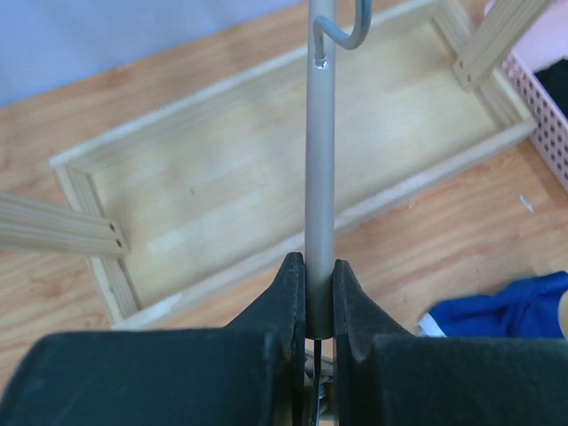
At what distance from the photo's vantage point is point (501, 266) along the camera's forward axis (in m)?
0.47

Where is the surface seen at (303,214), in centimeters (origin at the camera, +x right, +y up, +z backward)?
(2.6, -0.2, -50.2)

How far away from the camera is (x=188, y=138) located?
538 millimetres

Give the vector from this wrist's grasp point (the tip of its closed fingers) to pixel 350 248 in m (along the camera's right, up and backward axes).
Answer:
(0.070, -0.027, -0.342)

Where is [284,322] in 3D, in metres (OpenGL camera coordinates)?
(0.000, -0.024, -0.084)

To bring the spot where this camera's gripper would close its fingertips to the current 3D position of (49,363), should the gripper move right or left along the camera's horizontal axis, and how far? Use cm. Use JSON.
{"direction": "left", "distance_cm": 3.6}

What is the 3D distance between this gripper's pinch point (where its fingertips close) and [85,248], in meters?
0.35

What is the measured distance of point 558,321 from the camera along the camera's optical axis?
1.402 feet

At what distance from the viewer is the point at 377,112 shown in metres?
0.52

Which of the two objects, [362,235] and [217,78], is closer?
[362,235]

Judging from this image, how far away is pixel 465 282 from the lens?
46.7cm

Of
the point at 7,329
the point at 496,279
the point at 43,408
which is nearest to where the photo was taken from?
the point at 43,408

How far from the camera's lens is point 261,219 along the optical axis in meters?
0.51

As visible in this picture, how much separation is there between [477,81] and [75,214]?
20.23 inches

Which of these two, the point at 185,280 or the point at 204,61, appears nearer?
the point at 185,280

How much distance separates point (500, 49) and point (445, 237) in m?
0.23

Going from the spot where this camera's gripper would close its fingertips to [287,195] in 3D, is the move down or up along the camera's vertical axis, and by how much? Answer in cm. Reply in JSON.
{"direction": "up", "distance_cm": 4.3}

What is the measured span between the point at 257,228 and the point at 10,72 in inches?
14.92

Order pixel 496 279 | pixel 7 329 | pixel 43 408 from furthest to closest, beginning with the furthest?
1. pixel 7 329
2. pixel 496 279
3. pixel 43 408

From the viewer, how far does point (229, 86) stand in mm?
502

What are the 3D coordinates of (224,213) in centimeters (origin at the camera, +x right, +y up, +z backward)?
(-7.7, -0.1, -51.2)

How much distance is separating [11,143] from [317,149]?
58.5cm

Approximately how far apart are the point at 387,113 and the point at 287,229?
21.3cm

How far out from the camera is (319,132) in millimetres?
133

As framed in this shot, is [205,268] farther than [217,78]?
No

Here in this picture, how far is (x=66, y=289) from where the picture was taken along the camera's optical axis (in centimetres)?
51.4

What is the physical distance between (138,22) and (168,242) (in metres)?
0.29
